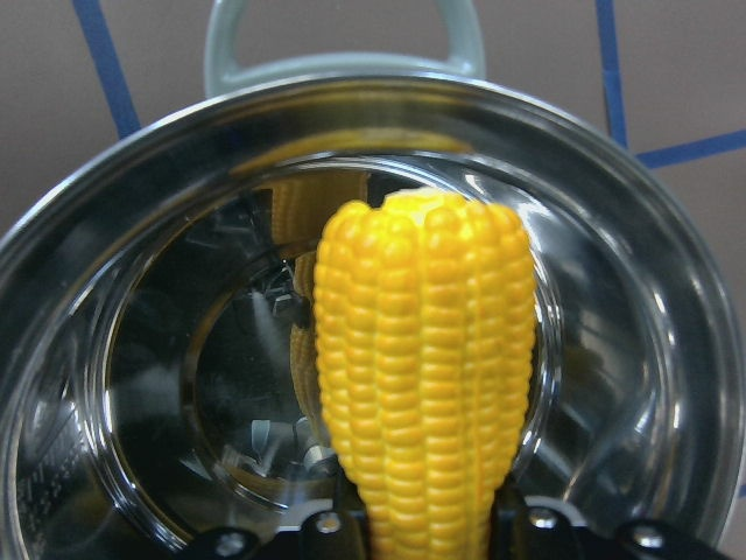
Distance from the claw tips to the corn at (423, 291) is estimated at 7.5 centimeters.
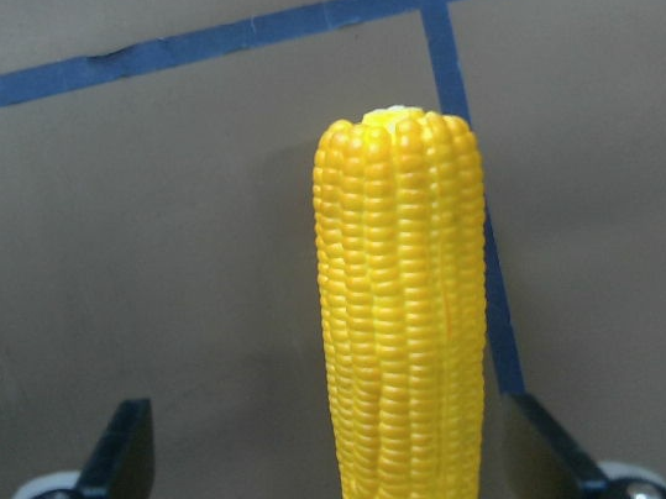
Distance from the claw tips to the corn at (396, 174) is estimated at 6.9 centimeters.
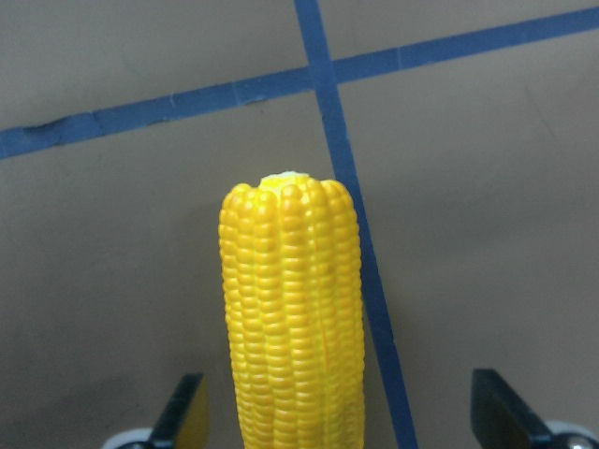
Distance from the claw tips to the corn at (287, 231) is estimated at 6.2 centimeters.
